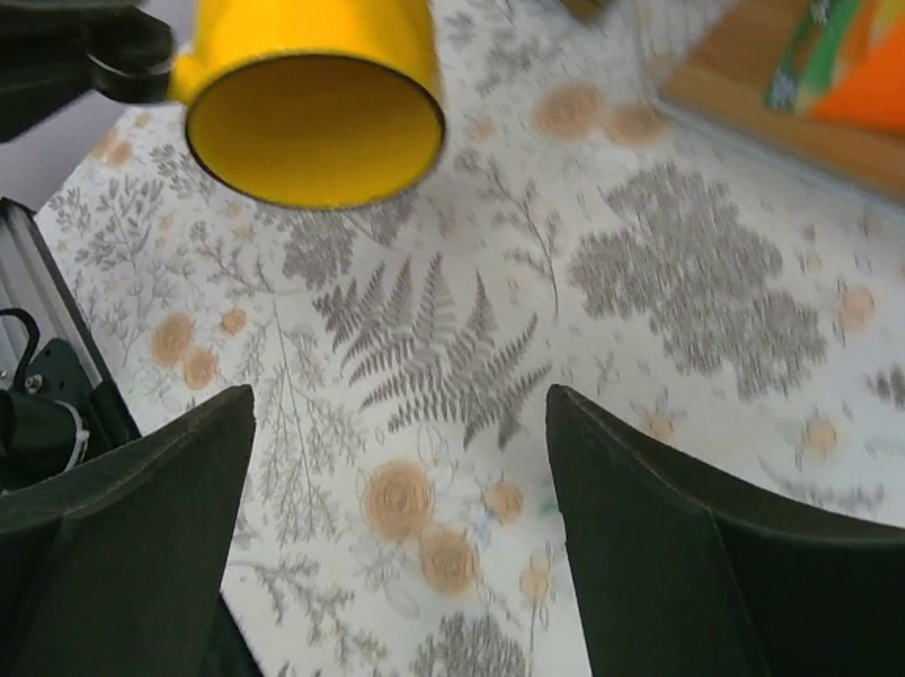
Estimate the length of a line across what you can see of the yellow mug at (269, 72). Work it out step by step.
True size ~ 8.3 cm
Endpoints: (173, 72), (438, 72)
Apparent size = 438 - 173 = 265 px
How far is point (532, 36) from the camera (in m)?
0.387
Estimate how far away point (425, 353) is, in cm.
34.1
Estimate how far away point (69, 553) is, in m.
0.070
